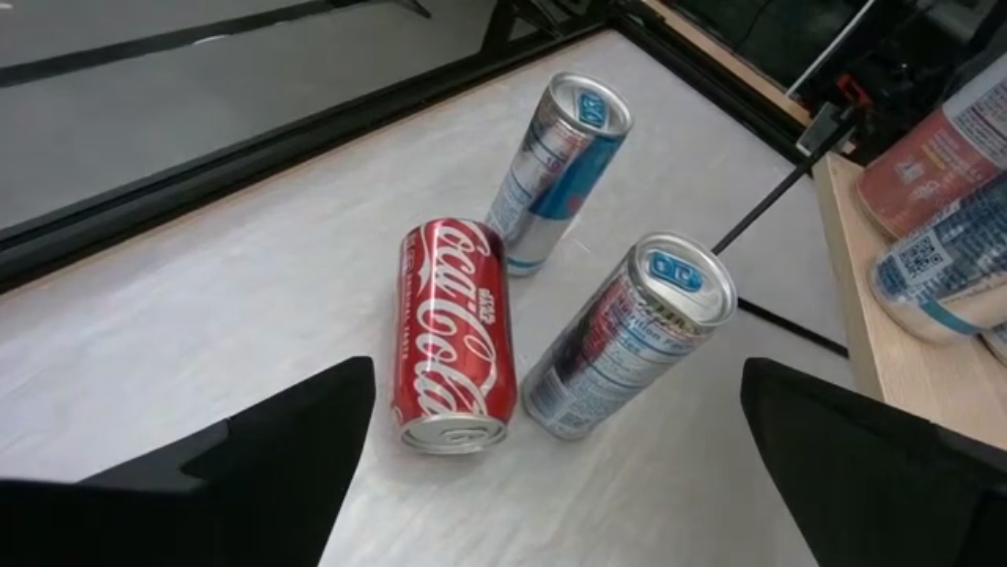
Prompt: Sliding the slim can near x=938, y=274 away from the red Coca-Cola can near x=457, y=383? Push it right or left, as the camera sees it?
Response: Right.

Prompt: If paper is unrolled rightward across the image from beyond both, which of the red Coca-Cola can near x=457, y=383 or the slim can near x=938, y=274 vanishes under it second?
Response: The slim can.

